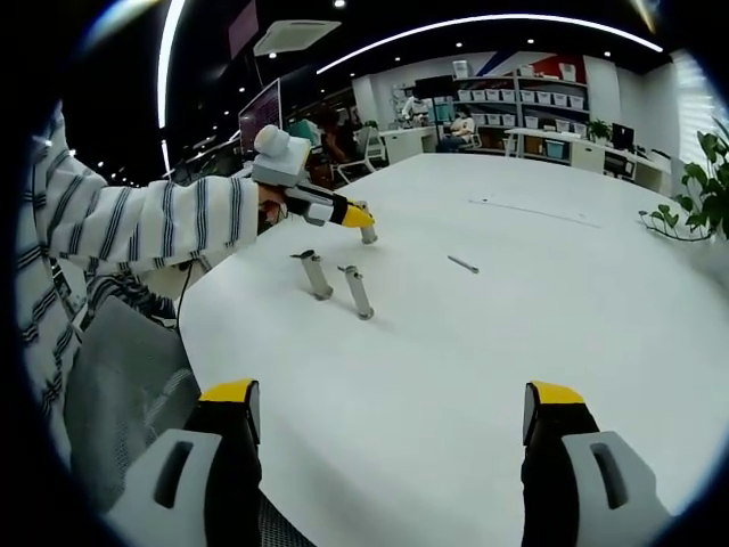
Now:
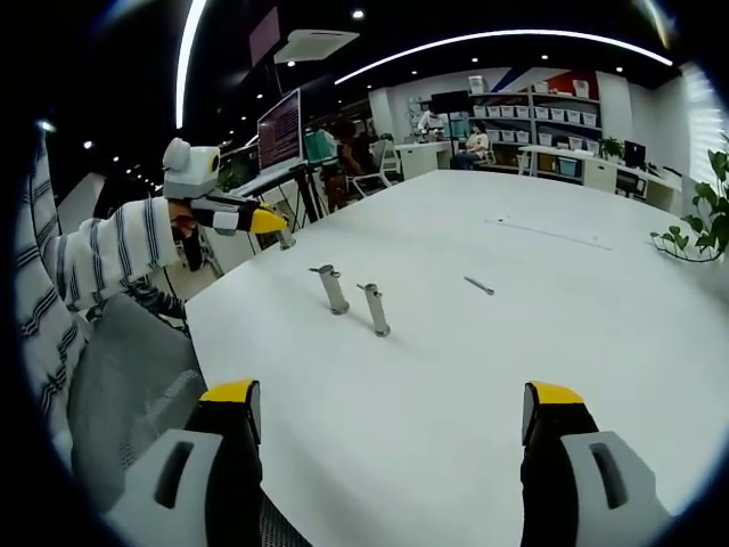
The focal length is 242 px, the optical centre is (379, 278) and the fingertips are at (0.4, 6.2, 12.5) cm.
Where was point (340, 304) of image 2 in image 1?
[323, 290]
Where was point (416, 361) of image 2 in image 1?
[401, 344]
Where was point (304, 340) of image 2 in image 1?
[289, 328]
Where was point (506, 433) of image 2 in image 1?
[500, 419]
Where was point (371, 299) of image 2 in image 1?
[352, 281]
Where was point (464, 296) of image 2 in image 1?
[449, 276]
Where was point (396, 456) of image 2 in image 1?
[388, 444]
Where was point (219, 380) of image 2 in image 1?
[217, 380]
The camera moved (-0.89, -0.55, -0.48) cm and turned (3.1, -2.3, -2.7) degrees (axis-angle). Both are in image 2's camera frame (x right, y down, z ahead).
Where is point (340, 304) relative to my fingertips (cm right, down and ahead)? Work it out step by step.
In image 1: (323, 290)
Lens distortion: small
With the camera's turn undone = (323, 290) rotated by (-3.1, 2.3, 2.7) degrees = (332, 301)
Disparity in x = 332 - 340 = -8 px, too small to triangulate
Depth by eye ≈ 31.1 cm
Right of the camera = (x - centre x) · depth / focal length = (340 - 379) · 31.1 / 242 = -5.0 cm
Down from the camera = (y - centre y) · depth / focal length = (304 - 278) · 31.1 / 242 = 3.3 cm
From the fingertips = (right, down, depth) - fingertips = (-5.0, 3.3, 31.1) - (0.4, 6.2, 12.5) = (-5.4, -2.9, 18.6) cm
If I closed now, would that point be between the fingertips? no
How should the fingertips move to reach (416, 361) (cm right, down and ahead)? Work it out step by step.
In image 1: (401, 344)
Lens distortion: small
With the camera's turn undone = (401, 344) rotated by (-3.1, 2.3, 2.7) degrees = (408, 360)
Disparity in x = 408 - 416 = -8 px, too small to triangulate
Depth by eye ≈ 23.0 cm
Right of the camera ≈ 3.7 cm
Down from the camera ≈ 8.3 cm
From the fingertips = (right, down, depth) - fingertips = (3.7, 8.3, 23.0) - (0.4, 6.2, 12.5) = (3.3, 2.1, 10.5) cm
If I closed now, would that point be between the fingertips? no
